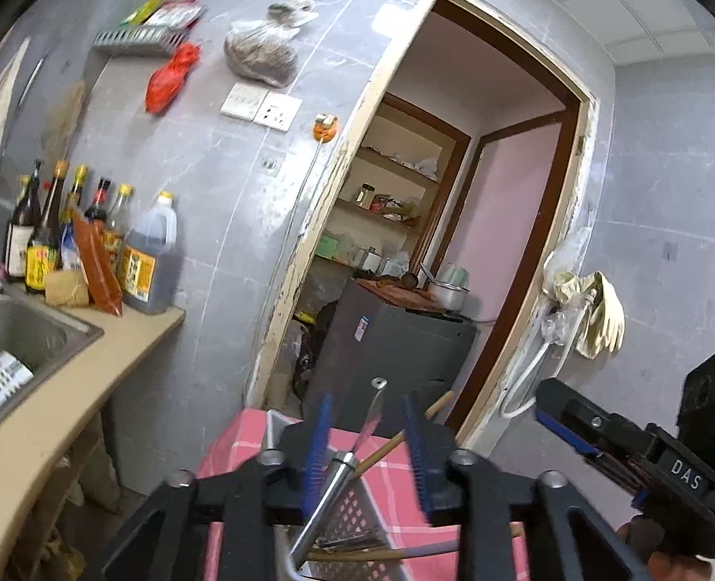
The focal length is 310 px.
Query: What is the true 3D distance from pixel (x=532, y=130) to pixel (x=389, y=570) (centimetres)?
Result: 183.3 cm.
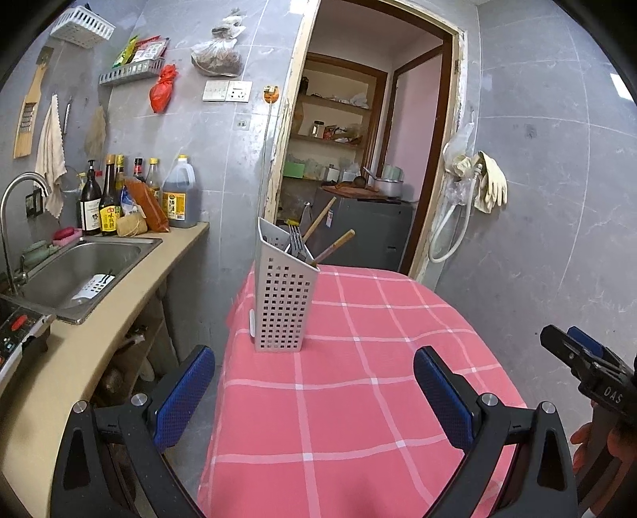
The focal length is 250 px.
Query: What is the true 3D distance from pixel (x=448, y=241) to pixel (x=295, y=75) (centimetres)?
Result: 96.3 cm.
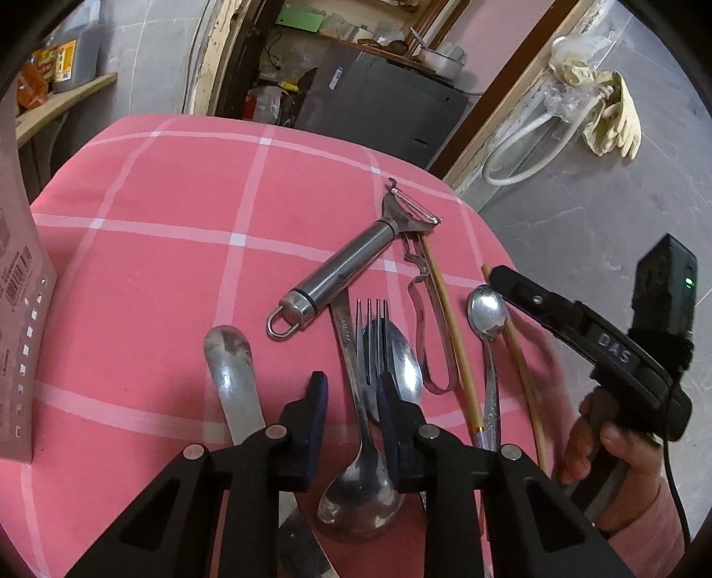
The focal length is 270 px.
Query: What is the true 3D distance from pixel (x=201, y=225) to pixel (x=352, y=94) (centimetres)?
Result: 89.6 cm.
